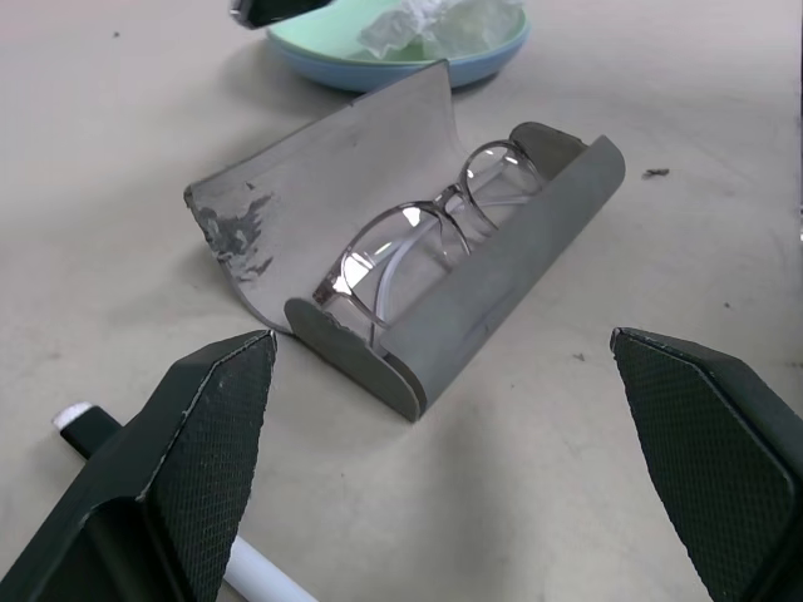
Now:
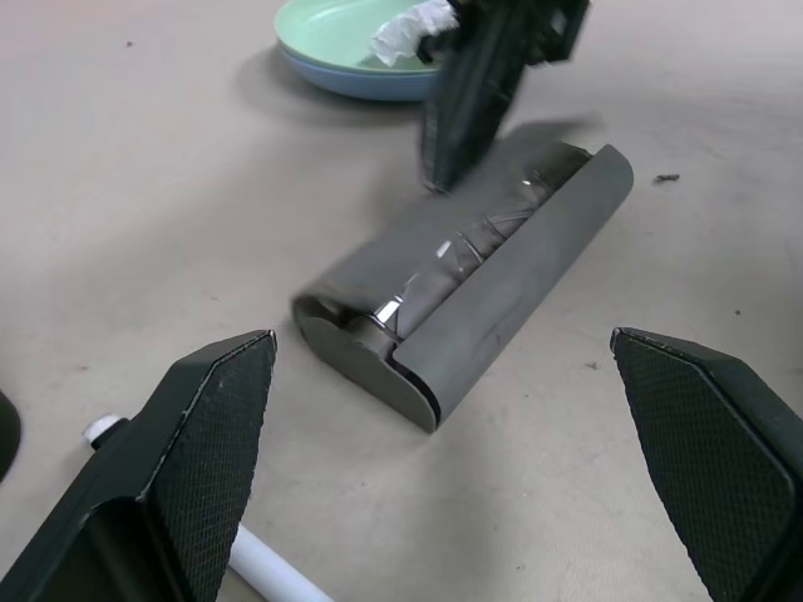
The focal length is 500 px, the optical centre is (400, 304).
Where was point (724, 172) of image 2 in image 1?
[714, 168]
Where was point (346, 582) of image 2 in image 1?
[323, 575]
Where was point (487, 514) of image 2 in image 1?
[470, 506]
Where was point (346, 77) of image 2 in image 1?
[337, 69]
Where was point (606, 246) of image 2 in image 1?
[595, 239]
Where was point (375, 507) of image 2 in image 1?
[355, 498]
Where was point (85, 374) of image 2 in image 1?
[59, 362]
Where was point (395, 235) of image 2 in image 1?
moved
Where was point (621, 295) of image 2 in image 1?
[610, 287]
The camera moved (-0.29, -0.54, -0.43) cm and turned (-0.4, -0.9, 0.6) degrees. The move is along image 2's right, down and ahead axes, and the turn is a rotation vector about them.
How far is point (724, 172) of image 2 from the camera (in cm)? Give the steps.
In image 1: (714, 168)
Lens distortion: small
Corrected for the turn = (714, 168) rotated by (0.4, 0.9, -0.6) degrees = (724, 159)
Parallax in y = 159 - 172 = -13 px
Pixels from centre = 159 - 304 = -145 px
Depth = (focal length * move down - pixels from centre * move ahead) / parallax = (500 * (-0.54) - (-145) * (-0.43)) / (-13) = (-270 - 62.35) / (-13) = -332.35 / (-13) = 25.6 cm
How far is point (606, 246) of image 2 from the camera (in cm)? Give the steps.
In image 1: (595, 239)
Lens distortion: small
Corrected for the turn = (595, 239) rotated by (0.4, 0.9, -0.6) degrees = (604, 233)
Parallax in y = 233 - 246 = -13 px
Pixels from centre = 233 - 304 = -71 px
Depth = (focal length * move down - pixels from centre * move ahead) / parallax = (500 * (-0.54) - (-71) * (-0.43)) / (-13) = (-270 - 30.53) / (-13) = -300.53 / (-13) = 23.1 cm
